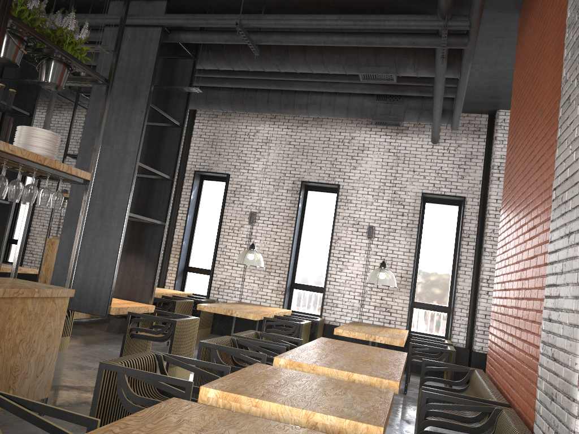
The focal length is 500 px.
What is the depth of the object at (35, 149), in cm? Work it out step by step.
Opposite edges: (13, 145), (58, 148)
Physical span ≈ 36.9 cm
Span in pixels = √((58 − 13)² + (148 − 145)²) = 45 px
Distance = focal length × physical span / span in pixels = 500 × 36.9 / 45 = 410.0 cm
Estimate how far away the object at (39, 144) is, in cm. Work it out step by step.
Opposite edges: (13, 144), (60, 144)
Physical span ≈ 38.4 cm
Span in pixels = 60 − 13 = 47 px
Distance = focal length × physical span / span in pixels = 500 × 38.4 / 47 = 408.5 cm
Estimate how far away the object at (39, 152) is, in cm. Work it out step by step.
Opposite edges: (25, 149), (58, 151)
Physical span ≈ 27.2 cm
Span in pixels = √((58 − 25)² + (151 − 149)²) = 33 px
Distance = focal length × physical span / span in pixels = 500 × 27.2 / 33 = 412.1 cm
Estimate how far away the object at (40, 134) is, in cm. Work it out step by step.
Opposite edges: (14, 140), (59, 134)
Physical span ≈ 37.8 cm
Span in pixels = √((59 − 14)² + (140 − 134)²) = 45 px
Distance = focal length × physical span / span in pixels = 500 × 37.8 / 45 = 420.0 cm
